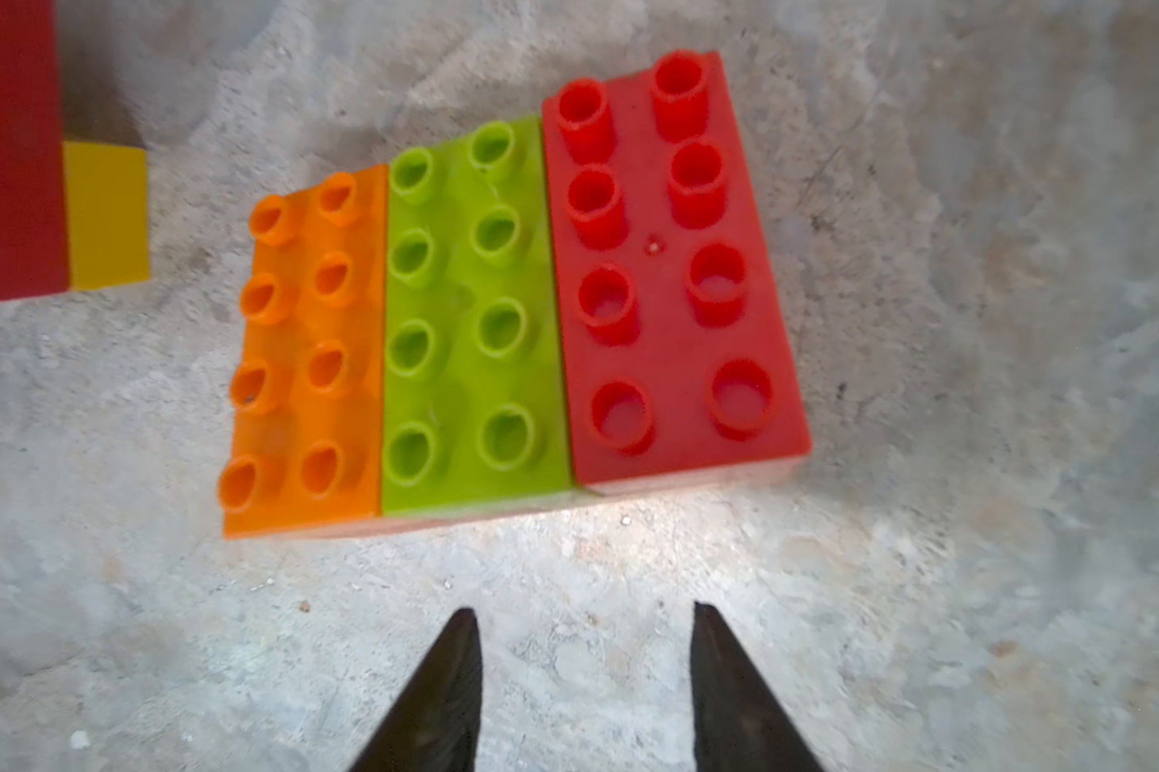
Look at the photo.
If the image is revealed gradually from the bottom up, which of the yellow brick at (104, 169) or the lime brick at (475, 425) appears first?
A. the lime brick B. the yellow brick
A
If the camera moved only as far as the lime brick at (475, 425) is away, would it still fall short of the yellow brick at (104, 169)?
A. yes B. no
A
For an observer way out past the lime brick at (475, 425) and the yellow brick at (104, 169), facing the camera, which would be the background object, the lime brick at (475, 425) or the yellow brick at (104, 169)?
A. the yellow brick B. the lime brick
B
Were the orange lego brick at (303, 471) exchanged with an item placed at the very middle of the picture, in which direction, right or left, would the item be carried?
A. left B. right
A
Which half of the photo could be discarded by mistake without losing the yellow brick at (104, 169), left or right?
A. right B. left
A
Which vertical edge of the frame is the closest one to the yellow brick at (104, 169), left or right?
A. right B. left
B
